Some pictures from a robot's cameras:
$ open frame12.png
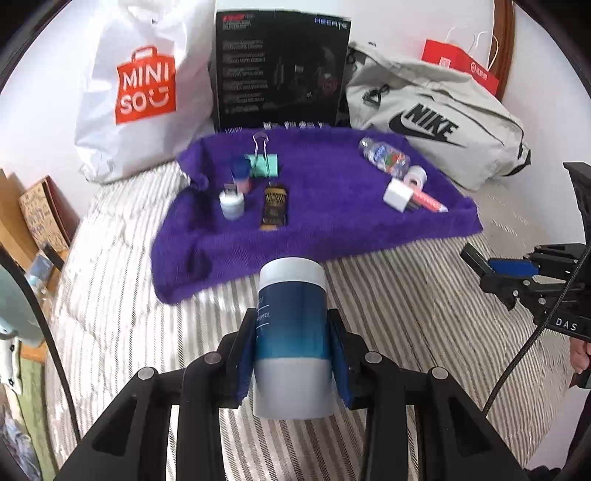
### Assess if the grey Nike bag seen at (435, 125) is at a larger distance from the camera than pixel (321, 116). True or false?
false

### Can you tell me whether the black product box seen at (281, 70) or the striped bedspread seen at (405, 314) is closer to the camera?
the striped bedspread

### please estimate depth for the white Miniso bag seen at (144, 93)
7.0 inches

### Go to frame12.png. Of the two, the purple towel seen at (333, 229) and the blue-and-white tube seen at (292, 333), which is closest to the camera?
the blue-and-white tube

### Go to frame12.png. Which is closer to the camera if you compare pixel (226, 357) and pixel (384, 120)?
pixel (226, 357)

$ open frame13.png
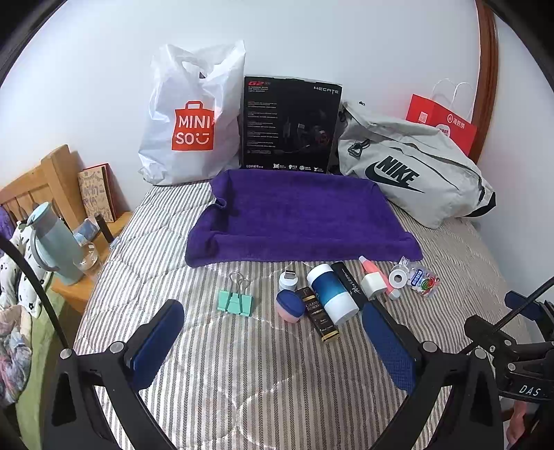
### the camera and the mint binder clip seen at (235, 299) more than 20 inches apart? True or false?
false

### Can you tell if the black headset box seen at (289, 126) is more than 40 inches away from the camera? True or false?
false

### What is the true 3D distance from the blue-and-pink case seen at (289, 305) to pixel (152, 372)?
6.9 inches

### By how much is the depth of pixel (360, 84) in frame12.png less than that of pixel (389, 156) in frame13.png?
3.2 inches

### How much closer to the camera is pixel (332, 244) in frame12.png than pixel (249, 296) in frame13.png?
2.7 inches

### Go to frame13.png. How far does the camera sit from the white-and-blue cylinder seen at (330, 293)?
9.5 inches

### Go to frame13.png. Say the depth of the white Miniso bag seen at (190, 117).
13.2 inches

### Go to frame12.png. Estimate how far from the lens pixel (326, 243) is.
7.2 inches

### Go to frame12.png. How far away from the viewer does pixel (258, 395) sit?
3.2 inches

